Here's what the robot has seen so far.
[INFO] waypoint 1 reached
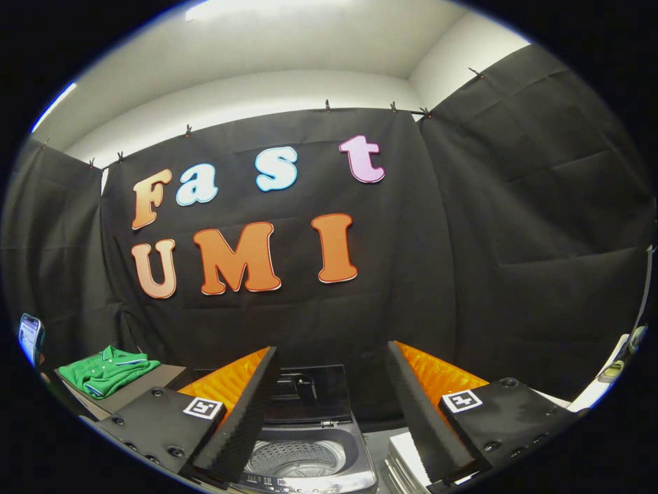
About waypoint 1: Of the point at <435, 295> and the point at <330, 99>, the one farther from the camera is the point at <330, 99>.
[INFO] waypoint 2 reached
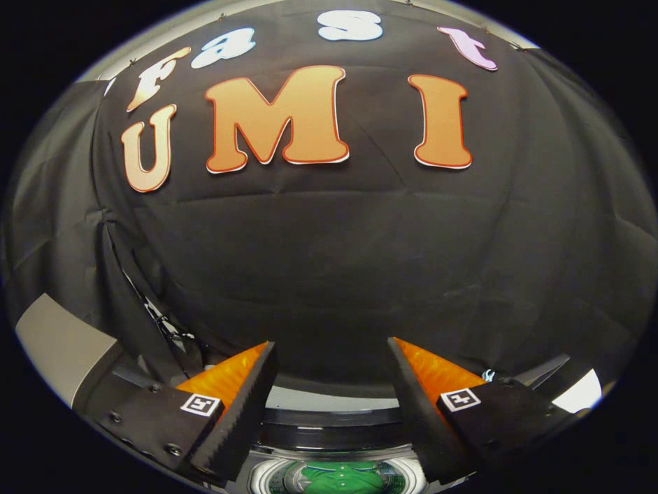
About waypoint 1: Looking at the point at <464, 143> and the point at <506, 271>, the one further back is the point at <464, 143>.
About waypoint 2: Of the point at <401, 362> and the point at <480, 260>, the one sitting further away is the point at <480, 260>.
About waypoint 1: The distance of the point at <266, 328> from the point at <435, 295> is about 0.772 metres.
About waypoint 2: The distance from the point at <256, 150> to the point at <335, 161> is 0.202 metres.
